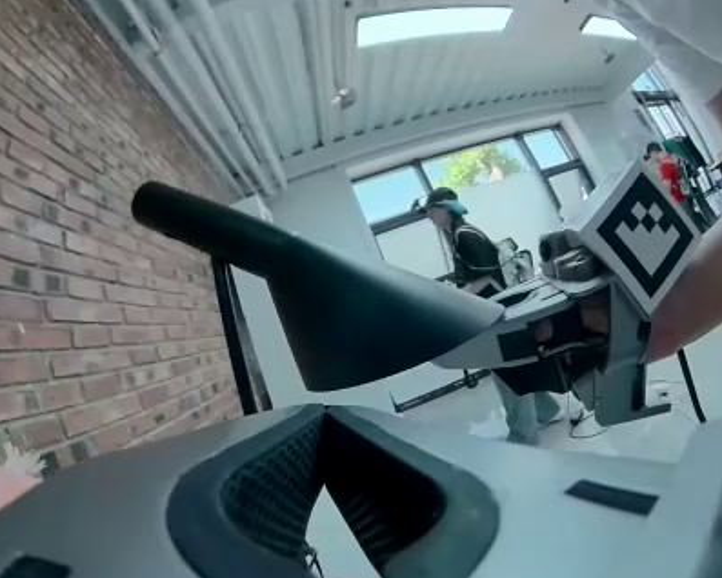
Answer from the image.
Query: Who's farther from the camera here, point <517, 135> or point <421, 100>?
Result: point <517, 135>
Query: Who's farther from the camera here, point <377, 124> or point <313, 75>?
Result: point <377, 124>
Query: From this vantage point, how far off is point <426, 128> in meters?
Result: 3.0
Query: Point <310, 197>: less than 4 m from camera?
Result: yes
Query: Tell me the distance between the camera and point <408, 224>. I need it in meters.
Result: 3.2
